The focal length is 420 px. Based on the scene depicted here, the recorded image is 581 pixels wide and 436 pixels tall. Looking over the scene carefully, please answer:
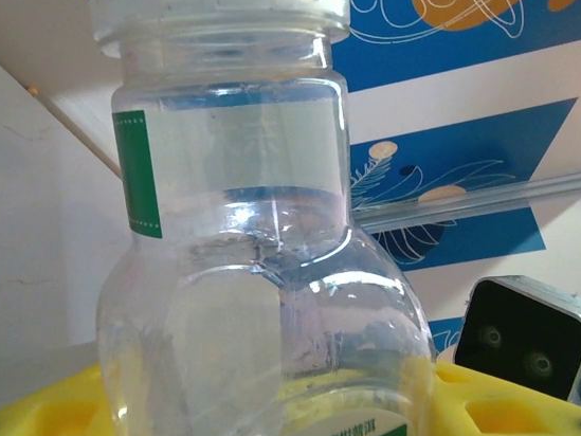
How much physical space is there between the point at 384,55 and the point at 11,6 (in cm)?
43.1

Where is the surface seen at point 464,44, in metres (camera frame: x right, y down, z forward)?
(0.224, -0.223, 0.543)

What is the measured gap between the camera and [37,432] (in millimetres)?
63

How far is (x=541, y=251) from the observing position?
0.858 m

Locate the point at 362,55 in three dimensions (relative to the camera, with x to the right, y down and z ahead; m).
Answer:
(0.093, -0.210, 0.542)

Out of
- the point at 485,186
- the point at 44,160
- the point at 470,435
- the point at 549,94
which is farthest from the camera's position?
the point at 485,186

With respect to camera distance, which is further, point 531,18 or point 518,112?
point 518,112

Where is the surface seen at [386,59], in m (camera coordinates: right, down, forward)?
(0.127, -0.208, 0.553)

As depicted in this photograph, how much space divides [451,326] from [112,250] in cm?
64.6

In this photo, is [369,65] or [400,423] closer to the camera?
[400,423]

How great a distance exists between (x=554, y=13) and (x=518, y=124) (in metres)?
0.220

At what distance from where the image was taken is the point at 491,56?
22.29 inches

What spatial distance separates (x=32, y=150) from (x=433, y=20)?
0.505 m

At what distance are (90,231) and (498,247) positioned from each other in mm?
778

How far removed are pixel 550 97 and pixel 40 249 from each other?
29.33 inches

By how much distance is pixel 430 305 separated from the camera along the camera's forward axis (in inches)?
33.67

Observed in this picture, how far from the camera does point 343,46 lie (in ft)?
1.727

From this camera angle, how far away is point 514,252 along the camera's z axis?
0.867 m

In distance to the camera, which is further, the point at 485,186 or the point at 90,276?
the point at 485,186

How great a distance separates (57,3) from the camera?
429 mm

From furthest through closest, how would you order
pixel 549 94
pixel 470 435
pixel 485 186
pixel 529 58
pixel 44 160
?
pixel 485 186, pixel 549 94, pixel 529 58, pixel 44 160, pixel 470 435

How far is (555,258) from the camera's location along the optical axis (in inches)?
33.42

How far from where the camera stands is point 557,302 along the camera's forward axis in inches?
5.57
